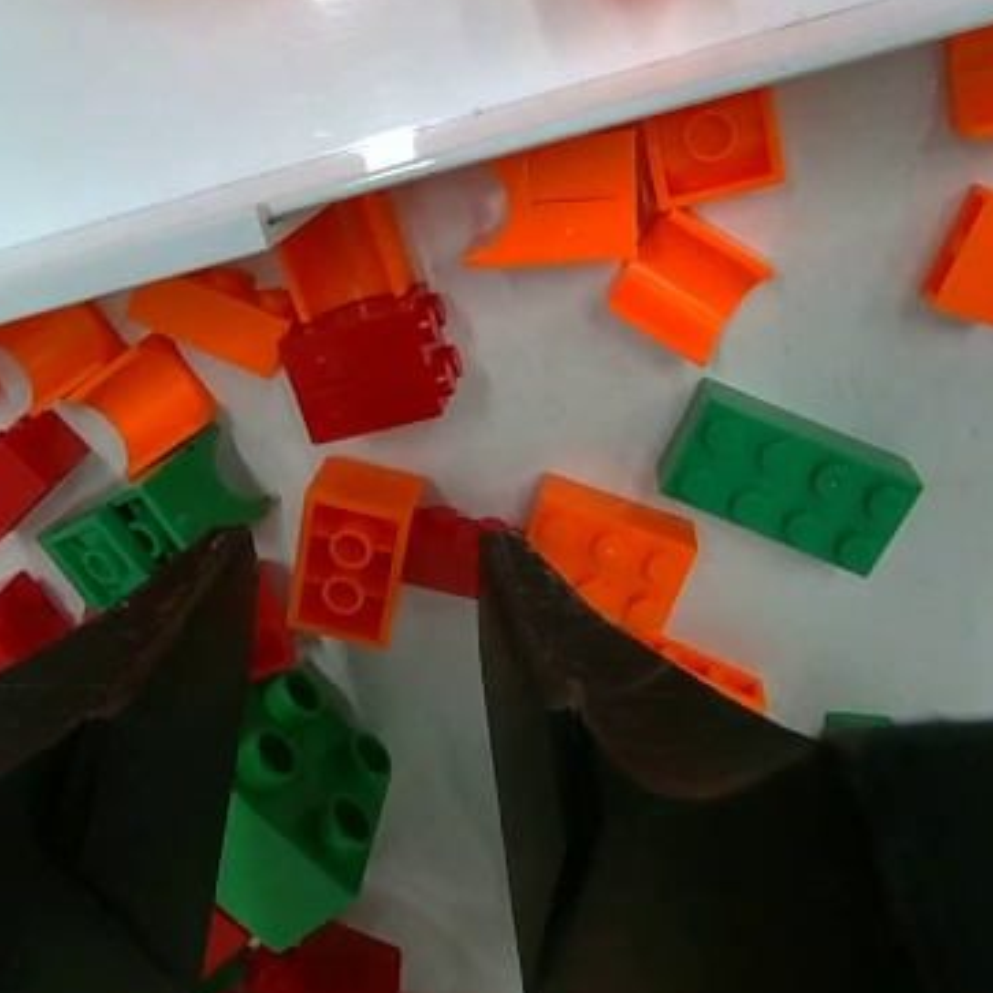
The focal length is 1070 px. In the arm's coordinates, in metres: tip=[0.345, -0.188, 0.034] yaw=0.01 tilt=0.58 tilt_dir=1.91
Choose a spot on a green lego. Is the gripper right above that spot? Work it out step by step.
Green lego: at (753, 463)
Going straight down, the gripper lands at: (373, 523)
Gap right in the image ≈ 0.054 m
Gap up in the image ≈ 0.011 m
Image right, in the arm's axes = (cos(yaw), sin(yaw)) = (cos(0.01), sin(0.01)) = (1.000, 0.010)
Image up, in the arm's axes = (-sin(yaw), cos(yaw)) = (-0.010, 1.000)
Move = gap right × image right + gap up × image up = 0.054 × (1.000, 0.010) + 0.011 × (-0.010, 1.000) = (0.054, 0.012) m
Target = tip + move = (0.345, -0.188) + (0.054, 0.012) = (0.399, -0.176) m
Distance to move = √(0.054² + 0.012²) = 0.055 m
Lined up (within 0.02 m)? 0.055 ≥ 0.02, so no
